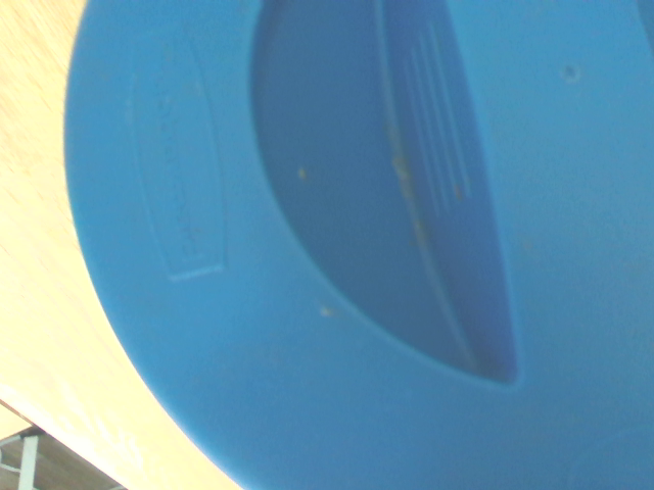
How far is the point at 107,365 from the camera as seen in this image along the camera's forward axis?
1.559ft

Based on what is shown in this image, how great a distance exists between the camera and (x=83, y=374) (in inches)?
18.72

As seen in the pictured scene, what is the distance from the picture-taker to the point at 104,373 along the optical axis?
1.576ft

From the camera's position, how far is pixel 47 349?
446 mm

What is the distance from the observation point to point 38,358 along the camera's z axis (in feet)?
1.479

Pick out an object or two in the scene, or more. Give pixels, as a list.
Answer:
- blue lid (358, 255)

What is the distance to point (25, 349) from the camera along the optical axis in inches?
17.32

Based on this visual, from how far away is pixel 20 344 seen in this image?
435mm
